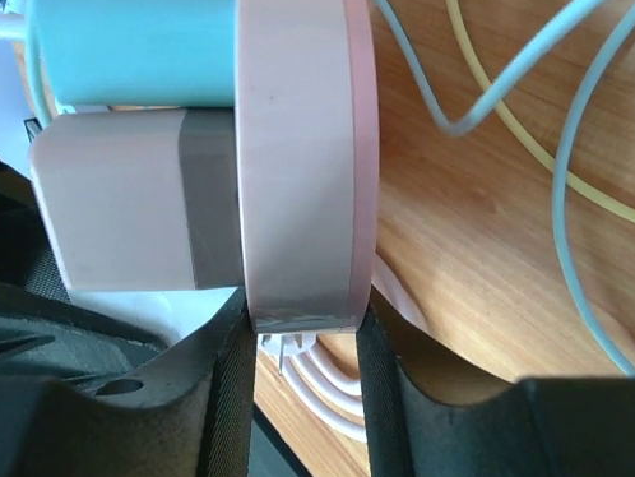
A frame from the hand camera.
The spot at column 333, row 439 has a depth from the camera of 295 millimeters.
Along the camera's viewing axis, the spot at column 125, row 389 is 71 millimeters out.
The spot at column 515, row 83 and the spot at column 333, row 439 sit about 235 millimeters from each other.
